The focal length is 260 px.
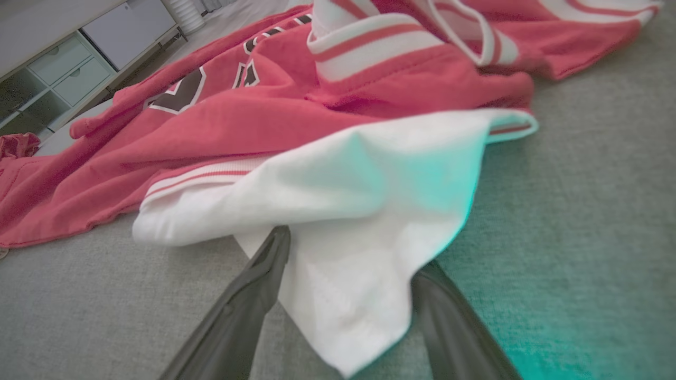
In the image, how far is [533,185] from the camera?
86 millimetres

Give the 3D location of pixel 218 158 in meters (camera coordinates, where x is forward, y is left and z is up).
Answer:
(0.129, 0.060, 0.026)

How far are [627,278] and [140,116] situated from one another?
10.69 inches

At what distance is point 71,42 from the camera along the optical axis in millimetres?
1552

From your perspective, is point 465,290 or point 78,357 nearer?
point 465,290

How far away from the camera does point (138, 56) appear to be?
6.481 feet

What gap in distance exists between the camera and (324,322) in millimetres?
86

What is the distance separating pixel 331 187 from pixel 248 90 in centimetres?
7.1

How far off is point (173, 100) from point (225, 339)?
185mm

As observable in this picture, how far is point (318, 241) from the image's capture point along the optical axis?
0.328ft

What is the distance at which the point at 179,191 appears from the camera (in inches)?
4.66

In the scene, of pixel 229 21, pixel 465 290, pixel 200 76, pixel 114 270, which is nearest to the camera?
pixel 465 290

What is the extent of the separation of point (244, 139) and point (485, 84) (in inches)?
3.97

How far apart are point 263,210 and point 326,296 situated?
0.039 metres

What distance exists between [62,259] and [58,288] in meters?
0.022

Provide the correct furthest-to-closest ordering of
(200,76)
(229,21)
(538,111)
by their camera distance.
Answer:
(229,21) > (200,76) > (538,111)

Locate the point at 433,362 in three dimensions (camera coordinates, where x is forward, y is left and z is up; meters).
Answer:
(0.069, -0.025, -0.041)

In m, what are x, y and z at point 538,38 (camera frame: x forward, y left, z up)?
(0.111, -0.089, 0.077)

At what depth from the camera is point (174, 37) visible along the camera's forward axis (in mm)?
2558

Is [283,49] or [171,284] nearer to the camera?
[171,284]

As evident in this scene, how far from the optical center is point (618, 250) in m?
0.070

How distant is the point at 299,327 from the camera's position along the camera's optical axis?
0.088 meters

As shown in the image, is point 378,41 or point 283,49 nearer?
point 378,41
